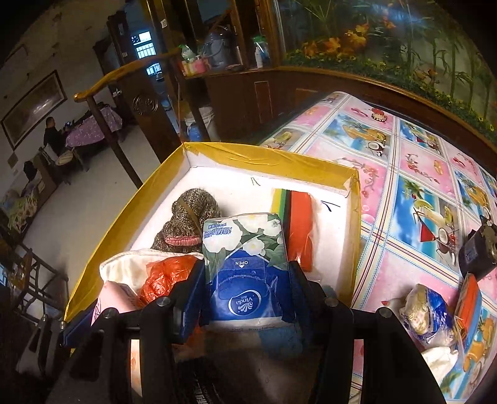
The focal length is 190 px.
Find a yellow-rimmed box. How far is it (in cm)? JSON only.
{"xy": [242, 176], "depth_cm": 24.8}
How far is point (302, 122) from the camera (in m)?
0.328
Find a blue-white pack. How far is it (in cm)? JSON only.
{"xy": [249, 289], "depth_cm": 9.9}
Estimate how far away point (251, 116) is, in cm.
136.2
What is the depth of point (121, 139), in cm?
266.8
